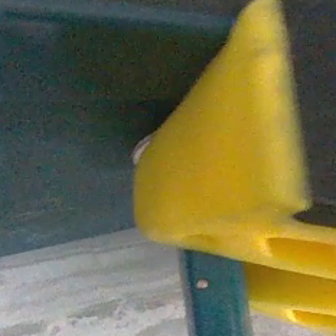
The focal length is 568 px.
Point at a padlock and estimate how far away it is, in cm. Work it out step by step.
Position in the image: (221, 319)
Endpoints: (187, 318), (249, 310)
Size in the image = sqrt((249 - 187)**2 + (318 - 310)**2) = 63 px
True size ~ 1.0 cm
Depth = focal length * true size / size in the image = 568 * 1.0 / 63 = 9.0 cm
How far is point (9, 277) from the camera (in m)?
0.134
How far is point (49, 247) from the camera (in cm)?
14.3
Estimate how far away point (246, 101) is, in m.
0.077
